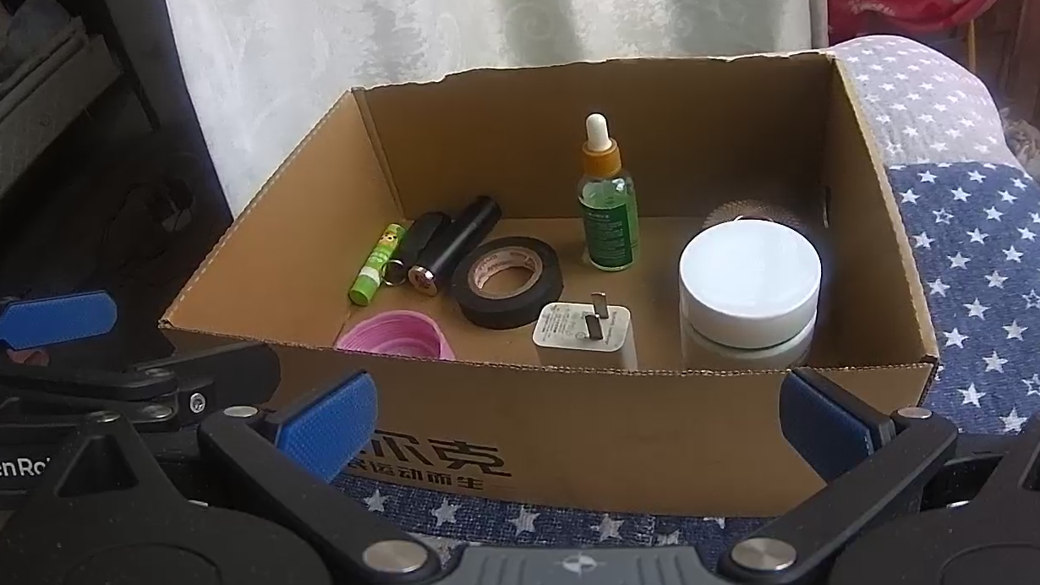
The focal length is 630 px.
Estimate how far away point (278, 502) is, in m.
0.06
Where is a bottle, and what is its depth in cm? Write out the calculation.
Location: (606, 194)
Edge pixels: (578, 195), (633, 188)
Span in the image = √((633 − 578)² + (195 − 188)²) = 55 px
True span ≈ 3.1 cm
Distance from the camera = focal length × true span / span in the image = 630 × 3.1 / 55 = 35.5 cm
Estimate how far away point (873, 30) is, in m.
1.32
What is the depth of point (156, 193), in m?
1.40
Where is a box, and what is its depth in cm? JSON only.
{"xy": [489, 423], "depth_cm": 21.9}
